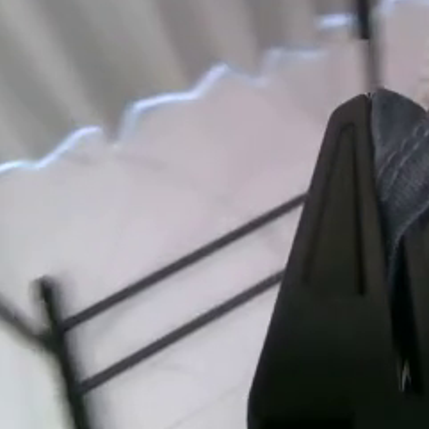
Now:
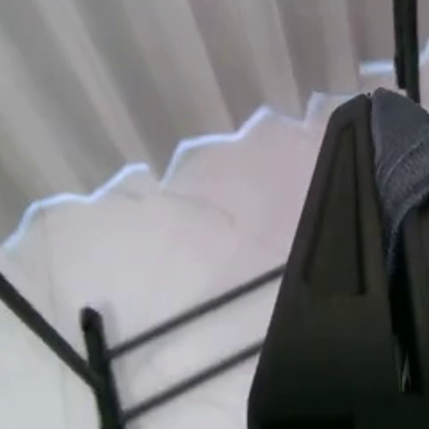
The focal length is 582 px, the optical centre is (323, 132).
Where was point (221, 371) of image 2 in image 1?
[185, 334]
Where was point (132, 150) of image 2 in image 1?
[82, 113]
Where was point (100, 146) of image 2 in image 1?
[47, 110]
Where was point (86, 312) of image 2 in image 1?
[42, 282]
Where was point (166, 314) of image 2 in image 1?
[125, 279]
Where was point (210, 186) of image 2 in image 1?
[166, 146]
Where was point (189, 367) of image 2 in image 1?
[152, 332]
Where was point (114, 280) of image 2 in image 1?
[69, 248]
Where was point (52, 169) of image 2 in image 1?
out of view
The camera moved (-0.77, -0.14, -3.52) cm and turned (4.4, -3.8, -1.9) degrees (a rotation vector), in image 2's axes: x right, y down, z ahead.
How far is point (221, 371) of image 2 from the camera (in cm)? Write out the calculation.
Match in image 1: (185, 334)
Lens distortion: small
With the camera's turn undone = (185, 334) rotated by (-4.4, 3.8, 1.9) degrees = (214, 378)
Shift in x = 214 - 221 = -7 px, too small to triangulate
Depth ≈ 111.7 cm
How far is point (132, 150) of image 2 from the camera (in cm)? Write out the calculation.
Match in image 1: (82, 113)
Lens distortion: small
With the camera's turn undone = (82, 113) rotated by (-4.4, 3.8, 1.9) degrees = (126, 150)
Shift in x = 126 - 132 = -6 px, too small to triangulate
Depth ≈ 150.5 cm
